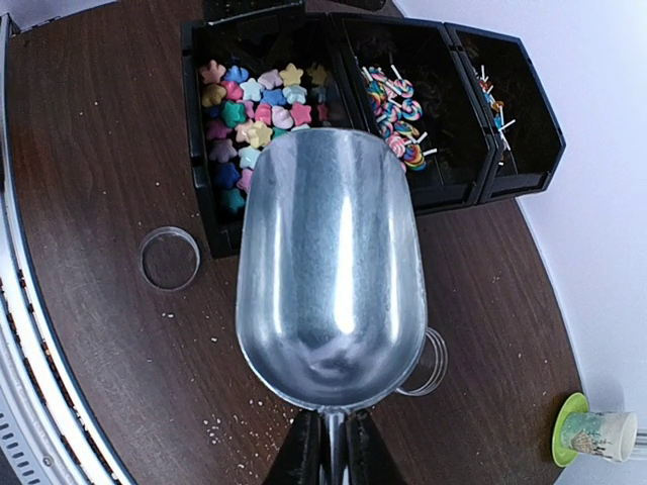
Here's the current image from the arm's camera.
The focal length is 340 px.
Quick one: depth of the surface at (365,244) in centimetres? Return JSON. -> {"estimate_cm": 12.1}
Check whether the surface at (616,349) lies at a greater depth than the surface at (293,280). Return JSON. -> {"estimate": true}
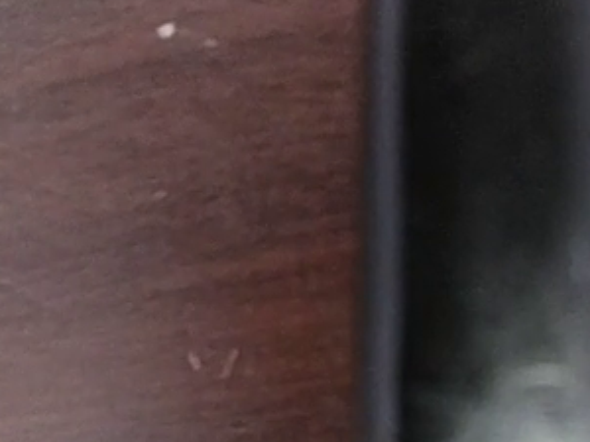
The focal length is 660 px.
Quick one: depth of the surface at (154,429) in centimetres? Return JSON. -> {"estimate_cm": 11.4}
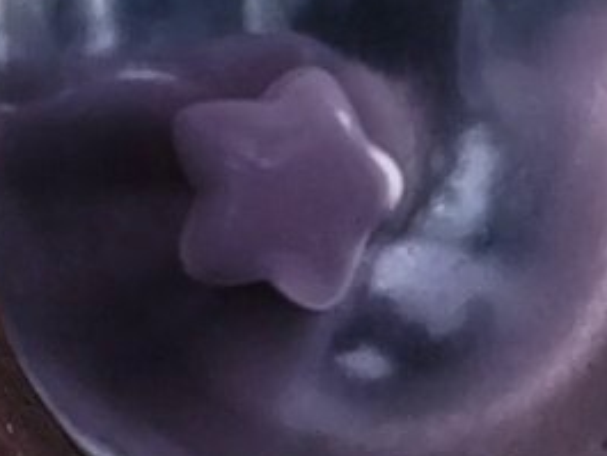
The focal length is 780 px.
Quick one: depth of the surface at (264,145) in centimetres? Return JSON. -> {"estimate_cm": 11.9}
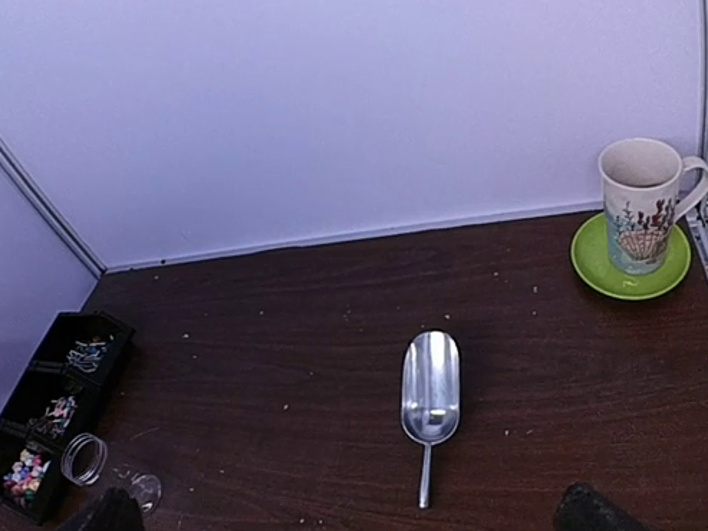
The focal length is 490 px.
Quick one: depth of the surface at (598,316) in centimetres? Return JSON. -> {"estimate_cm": 50.2}
